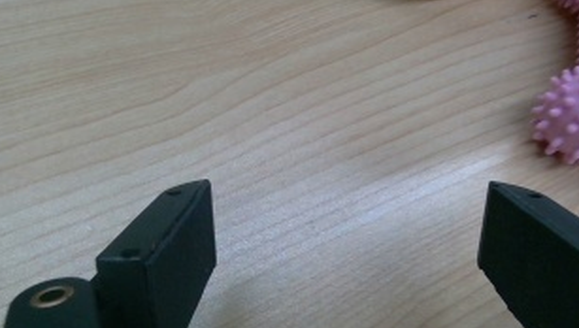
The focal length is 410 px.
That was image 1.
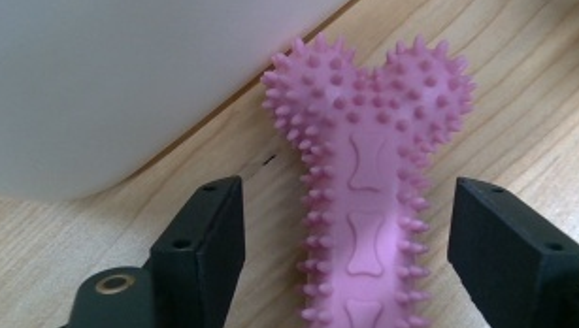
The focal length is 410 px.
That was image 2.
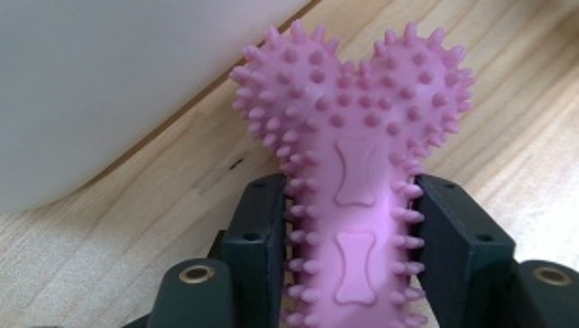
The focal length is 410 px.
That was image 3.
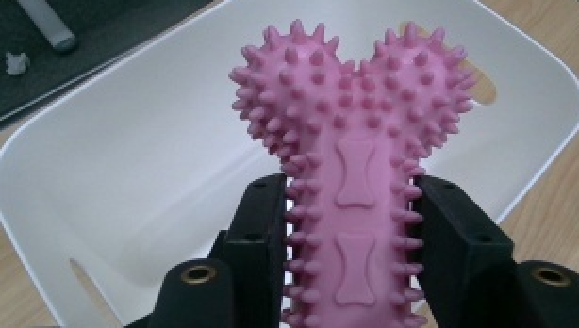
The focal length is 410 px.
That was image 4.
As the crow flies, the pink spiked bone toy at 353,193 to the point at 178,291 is 3.4 centimeters.
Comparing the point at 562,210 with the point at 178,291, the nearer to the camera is the point at 178,291.
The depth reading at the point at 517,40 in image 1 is 17.3 centimeters.
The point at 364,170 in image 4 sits 7.5 centimeters from the camera.
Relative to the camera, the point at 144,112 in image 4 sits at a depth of 24.1 centimeters.
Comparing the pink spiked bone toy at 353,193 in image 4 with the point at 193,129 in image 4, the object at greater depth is the point at 193,129 in image 4.
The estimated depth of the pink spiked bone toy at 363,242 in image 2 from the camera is 8.0 centimeters.
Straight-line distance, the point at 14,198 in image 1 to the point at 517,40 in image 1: 19.9 centimeters.
